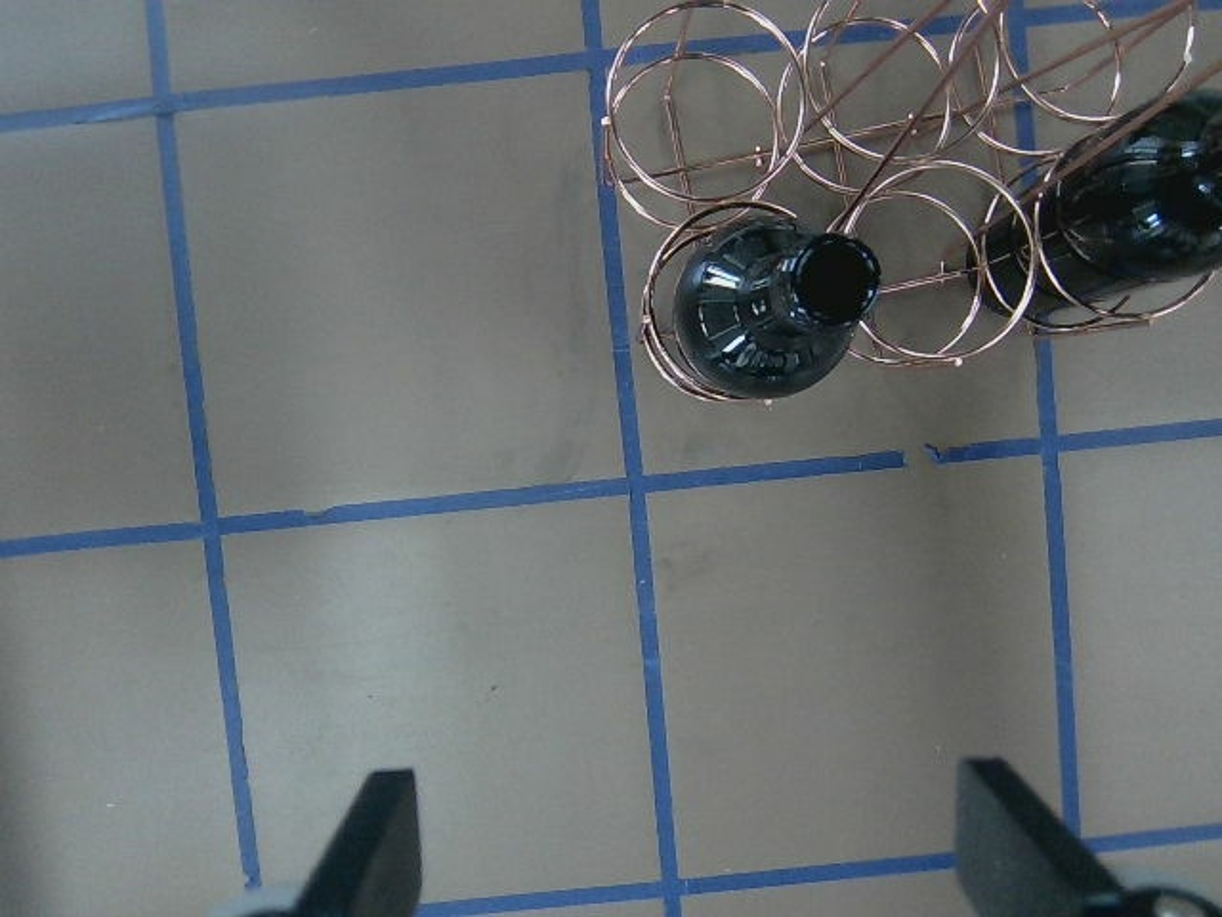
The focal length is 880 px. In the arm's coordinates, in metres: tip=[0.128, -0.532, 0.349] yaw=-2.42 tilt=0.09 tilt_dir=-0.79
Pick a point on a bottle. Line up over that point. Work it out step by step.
Bottle: at (774, 297)
Spot straight below the gripper: (642, 561)
Offset right in the image ≈ 0.038 m
Offset up in the image ≈ 0.108 m
Image right, in the arm's axes = (cos(yaw), sin(yaw)) = (cos(-2.42), sin(-2.42)) = (-0.751, -0.661)
Image up, in the arm's axes = (-sin(yaw), cos(yaw)) = (0.661, -0.751)
Move = offset right × image right + offset up × image up = 0.038 × (-0.751, -0.661) + 0.108 × (0.661, -0.751) = (0.043, -0.106) m
New position = tip + move = (0.128, -0.532) + (0.043, -0.106) = (0.171, -0.638) m
Length of the move = √(0.043² + (-0.106)²) = 0.114 m
Lined up before the move (within 0.02 m)? 0.114 ≥ 0.02, so no
